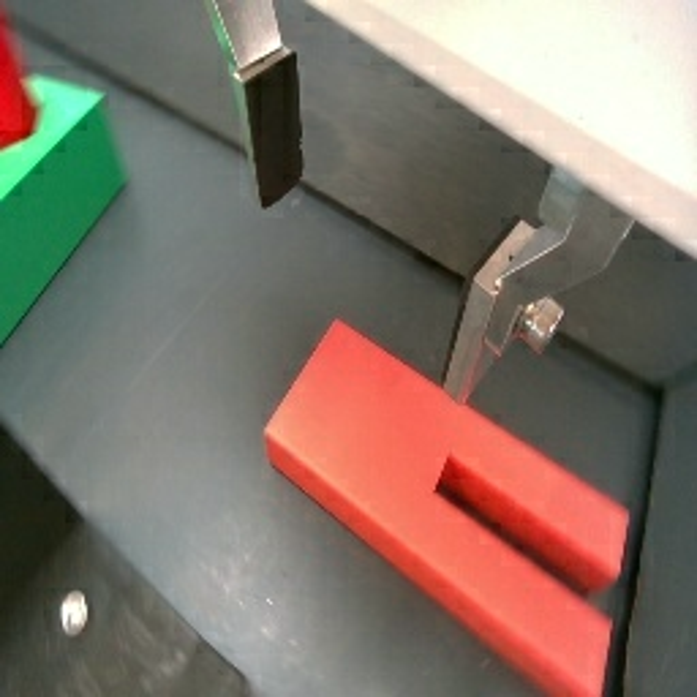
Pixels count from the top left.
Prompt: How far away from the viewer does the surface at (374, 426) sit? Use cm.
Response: 19.9 cm.

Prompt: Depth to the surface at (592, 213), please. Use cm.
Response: 8.5 cm.

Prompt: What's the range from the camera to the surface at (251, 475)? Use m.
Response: 0.211 m.

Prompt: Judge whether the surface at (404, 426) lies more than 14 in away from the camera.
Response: No.

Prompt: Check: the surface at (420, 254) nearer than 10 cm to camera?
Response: No.

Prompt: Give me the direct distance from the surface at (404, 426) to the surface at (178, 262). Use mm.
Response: 172 mm.

